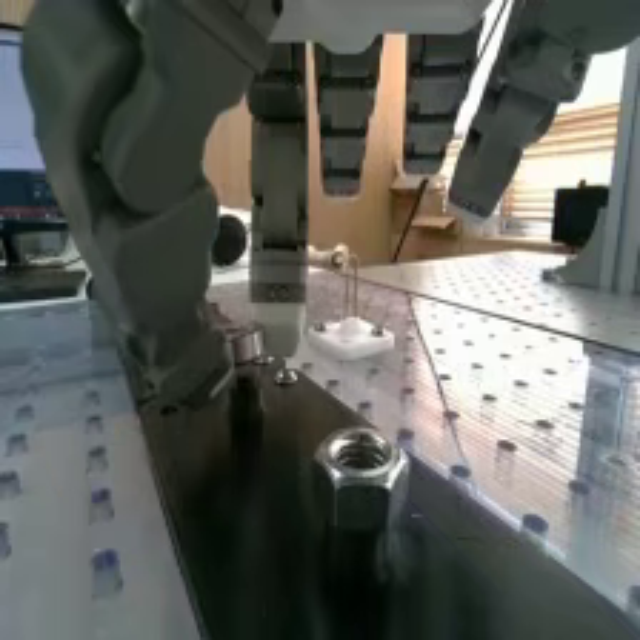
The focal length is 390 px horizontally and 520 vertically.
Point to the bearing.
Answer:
(247, 344)

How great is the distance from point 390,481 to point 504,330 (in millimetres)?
214

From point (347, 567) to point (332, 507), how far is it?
0.035ft

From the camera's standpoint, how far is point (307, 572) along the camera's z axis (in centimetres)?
8.2

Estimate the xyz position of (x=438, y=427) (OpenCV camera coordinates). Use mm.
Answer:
(44, 31, 149)

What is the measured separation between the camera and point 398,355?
0.712 ft

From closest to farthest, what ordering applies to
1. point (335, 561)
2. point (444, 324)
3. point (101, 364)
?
point (335, 561)
point (101, 364)
point (444, 324)

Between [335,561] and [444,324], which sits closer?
[335,561]

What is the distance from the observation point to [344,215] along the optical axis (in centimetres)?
307.0

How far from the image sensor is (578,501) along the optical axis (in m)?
0.112

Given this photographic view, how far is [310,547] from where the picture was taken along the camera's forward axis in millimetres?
88

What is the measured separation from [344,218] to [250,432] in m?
3.013

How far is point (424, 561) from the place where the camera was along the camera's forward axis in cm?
8.4

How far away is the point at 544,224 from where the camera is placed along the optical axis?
2.576 meters

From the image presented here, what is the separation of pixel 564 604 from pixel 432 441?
6.7 cm

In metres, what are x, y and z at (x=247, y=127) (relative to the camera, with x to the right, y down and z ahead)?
(-0.496, -0.931, 2.520)

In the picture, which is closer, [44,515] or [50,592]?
[50,592]

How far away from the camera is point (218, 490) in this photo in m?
0.106
